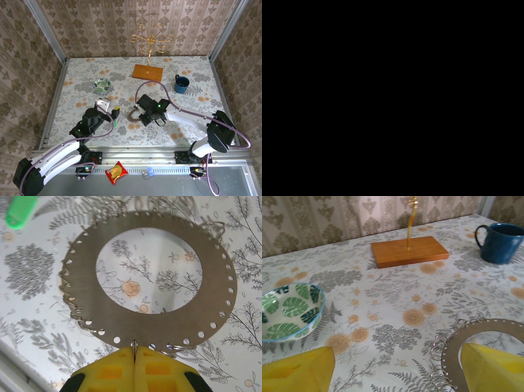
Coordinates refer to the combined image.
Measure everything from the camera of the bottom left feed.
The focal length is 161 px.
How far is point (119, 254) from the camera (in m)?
0.170
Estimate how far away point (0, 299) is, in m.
0.183
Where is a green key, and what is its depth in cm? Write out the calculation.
Location: (19, 211)
Opposite edges: (10, 204), (30, 215)
Size in the image = √((30 - 10)² + (215 - 204)²) = 23 px
Actual size ≈ 2.5 cm
Depth = focal length × actual size / size in the image = 161 × 2.5 / 23 = 17.5 cm
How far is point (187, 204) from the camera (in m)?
0.162
